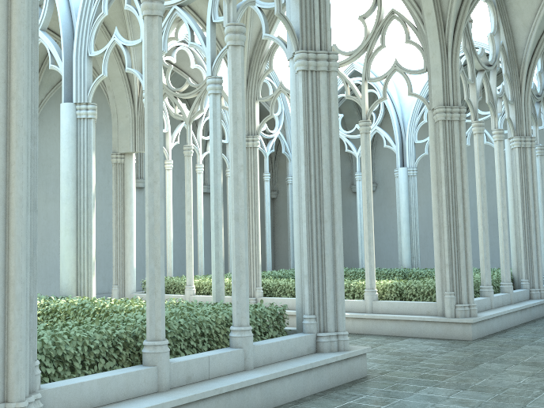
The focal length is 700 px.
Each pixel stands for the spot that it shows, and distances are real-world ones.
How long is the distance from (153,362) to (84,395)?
2.70ft

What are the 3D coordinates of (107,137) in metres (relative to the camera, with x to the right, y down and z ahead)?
(-5.38, -2.18, 22.67)

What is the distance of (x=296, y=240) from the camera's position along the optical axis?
891cm

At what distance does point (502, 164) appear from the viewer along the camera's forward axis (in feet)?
49.6

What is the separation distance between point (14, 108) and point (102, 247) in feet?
58.4

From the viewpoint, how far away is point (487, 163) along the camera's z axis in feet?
82.3

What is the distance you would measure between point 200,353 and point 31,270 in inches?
92.9

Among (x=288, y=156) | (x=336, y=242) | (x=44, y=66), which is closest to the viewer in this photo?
(x=336, y=242)

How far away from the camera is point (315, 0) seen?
8872 millimetres

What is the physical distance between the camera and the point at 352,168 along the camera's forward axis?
91.9 ft

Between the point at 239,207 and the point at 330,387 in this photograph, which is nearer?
the point at 239,207

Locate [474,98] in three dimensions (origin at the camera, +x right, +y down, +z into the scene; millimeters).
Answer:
(4074, -2125, 14197)

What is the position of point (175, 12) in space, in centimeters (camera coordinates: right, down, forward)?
(-144, -286, 1035)

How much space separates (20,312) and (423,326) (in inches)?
351

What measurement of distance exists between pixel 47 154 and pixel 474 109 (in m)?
12.6

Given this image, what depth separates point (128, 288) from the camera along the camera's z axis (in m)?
17.2

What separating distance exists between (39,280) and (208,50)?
1269 cm

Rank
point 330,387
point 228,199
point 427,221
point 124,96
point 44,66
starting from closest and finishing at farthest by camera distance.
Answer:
point 330,387
point 124,96
point 44,66
point 228,199
point 427,221

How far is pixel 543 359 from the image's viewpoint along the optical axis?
9.94m

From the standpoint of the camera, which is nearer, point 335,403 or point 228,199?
point 335,403

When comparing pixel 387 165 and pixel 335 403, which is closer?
pixel 335 403

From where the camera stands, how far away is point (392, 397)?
24.9 ft

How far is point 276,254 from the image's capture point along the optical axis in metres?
30.1
